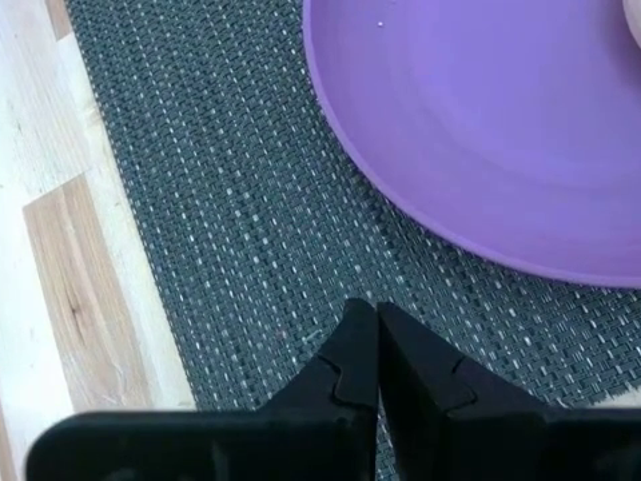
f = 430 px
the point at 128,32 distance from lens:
21cm
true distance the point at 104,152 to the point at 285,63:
9cm
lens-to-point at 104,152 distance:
20cm
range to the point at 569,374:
14cm
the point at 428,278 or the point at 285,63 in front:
the point at 428,278
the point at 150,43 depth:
21cm
